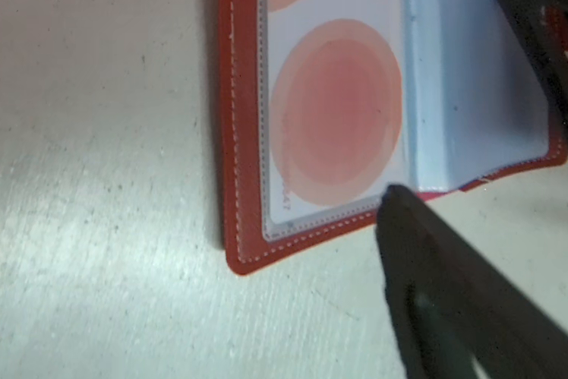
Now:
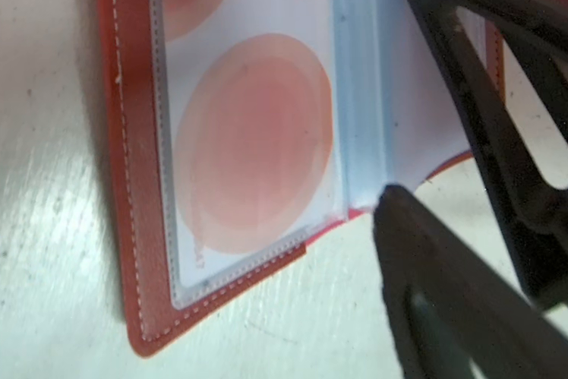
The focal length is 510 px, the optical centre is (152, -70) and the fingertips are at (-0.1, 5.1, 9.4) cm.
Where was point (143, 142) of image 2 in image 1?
[247, 92]
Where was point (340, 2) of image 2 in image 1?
[410, 3]
